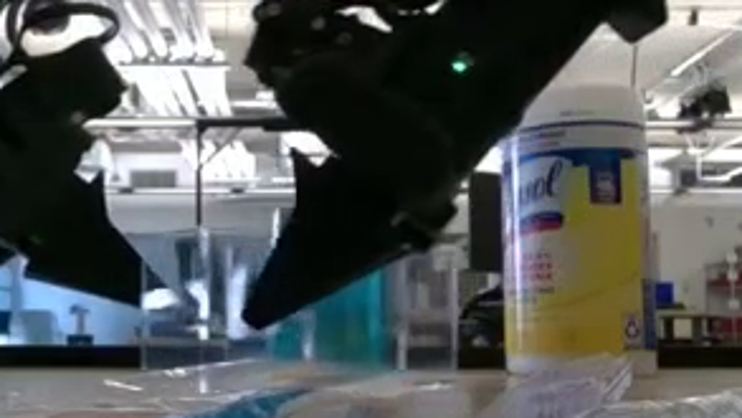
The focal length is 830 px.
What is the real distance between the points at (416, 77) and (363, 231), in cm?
6.5
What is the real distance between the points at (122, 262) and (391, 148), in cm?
19.2
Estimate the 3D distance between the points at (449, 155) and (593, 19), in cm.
8.1
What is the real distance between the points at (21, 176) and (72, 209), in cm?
6.1
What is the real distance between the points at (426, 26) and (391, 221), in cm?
8.1
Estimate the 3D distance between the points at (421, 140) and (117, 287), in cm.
20.3
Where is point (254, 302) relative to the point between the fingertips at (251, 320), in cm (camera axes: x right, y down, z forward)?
0.1, -0.8, -0.6
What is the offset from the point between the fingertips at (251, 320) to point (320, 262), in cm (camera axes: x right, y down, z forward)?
2.9, -2.6, -1.7
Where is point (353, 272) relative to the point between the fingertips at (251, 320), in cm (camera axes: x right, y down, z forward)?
4.2, -2.2, -2.5
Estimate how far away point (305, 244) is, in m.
0.34
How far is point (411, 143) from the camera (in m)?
0.26
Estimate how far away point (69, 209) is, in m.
0.38
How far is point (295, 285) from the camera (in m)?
0.34
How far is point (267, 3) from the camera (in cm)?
32.7
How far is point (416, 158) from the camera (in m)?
0.26
